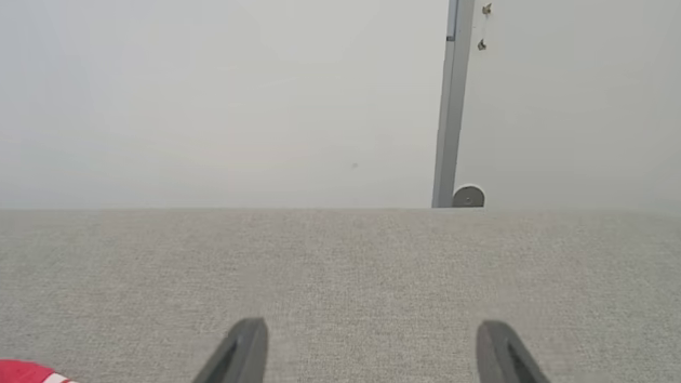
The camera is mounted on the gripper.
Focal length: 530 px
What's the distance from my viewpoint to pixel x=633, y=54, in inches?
Depth: 24 in.

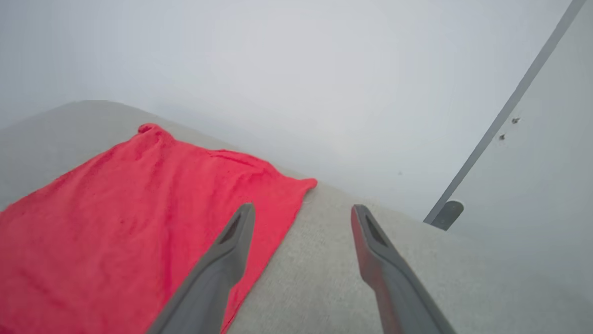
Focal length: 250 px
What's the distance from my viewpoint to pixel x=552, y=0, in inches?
Depth: 11 in.

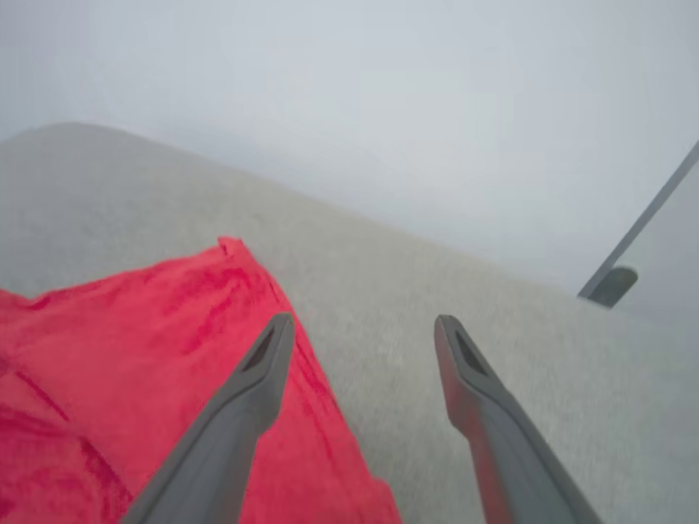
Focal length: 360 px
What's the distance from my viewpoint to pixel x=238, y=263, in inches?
Depth: 11 in.

